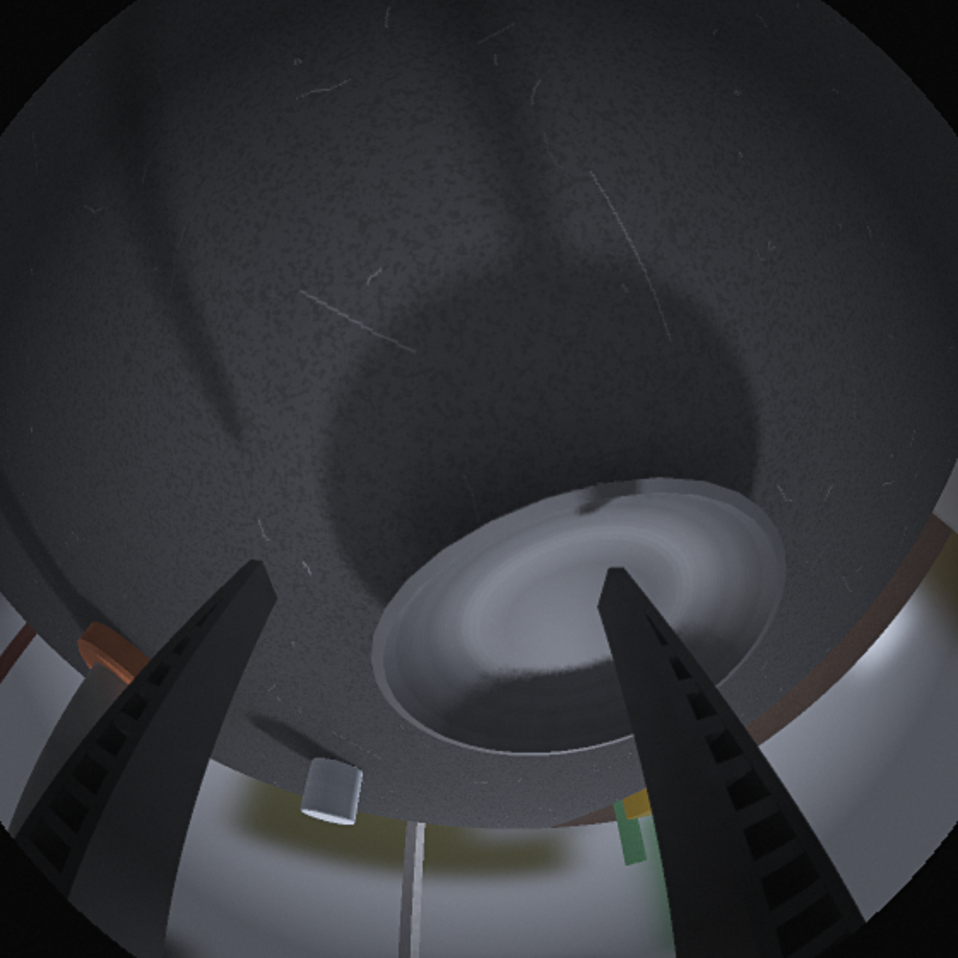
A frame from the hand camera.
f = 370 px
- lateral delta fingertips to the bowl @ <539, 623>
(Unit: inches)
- right by 1.2in
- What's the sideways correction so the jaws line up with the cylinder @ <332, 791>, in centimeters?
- left by 7.8cm
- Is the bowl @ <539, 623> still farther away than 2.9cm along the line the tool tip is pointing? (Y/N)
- N
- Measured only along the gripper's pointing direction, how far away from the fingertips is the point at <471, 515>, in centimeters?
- around 2.1cm
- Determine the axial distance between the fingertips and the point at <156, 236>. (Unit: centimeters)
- around 2.1cm
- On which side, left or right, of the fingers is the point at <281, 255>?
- left
